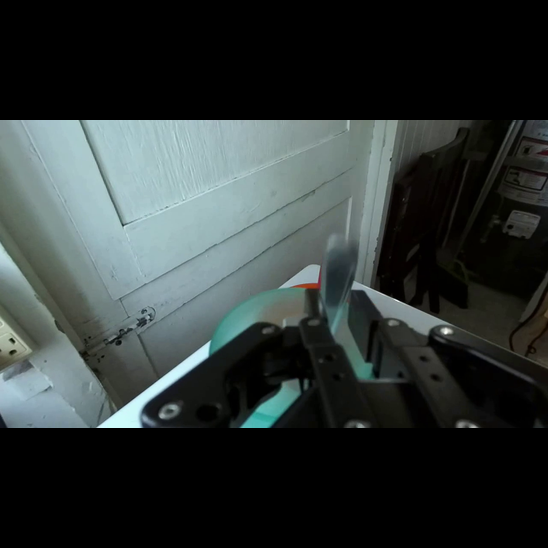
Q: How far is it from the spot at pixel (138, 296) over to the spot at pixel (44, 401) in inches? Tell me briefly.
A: Somewhere around 7.1 inches.
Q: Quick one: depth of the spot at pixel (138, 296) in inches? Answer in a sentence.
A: The depth is 19.8 inches.
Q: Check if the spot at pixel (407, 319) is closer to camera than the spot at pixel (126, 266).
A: yes
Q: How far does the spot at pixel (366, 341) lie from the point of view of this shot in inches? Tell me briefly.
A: Roughly 5.5 inches from the viewpoint.
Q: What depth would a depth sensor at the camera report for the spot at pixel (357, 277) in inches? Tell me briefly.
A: About 45.4 inches.
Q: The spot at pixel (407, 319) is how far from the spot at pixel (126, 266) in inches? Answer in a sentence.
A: I get 15.4 inches.
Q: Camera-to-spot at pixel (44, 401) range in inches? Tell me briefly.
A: Approximately 16.2 inches.
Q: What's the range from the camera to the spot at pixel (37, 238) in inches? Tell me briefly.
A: Approximately 14.5 inches.
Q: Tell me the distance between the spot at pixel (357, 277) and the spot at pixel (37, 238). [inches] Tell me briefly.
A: About 38.4 inches.
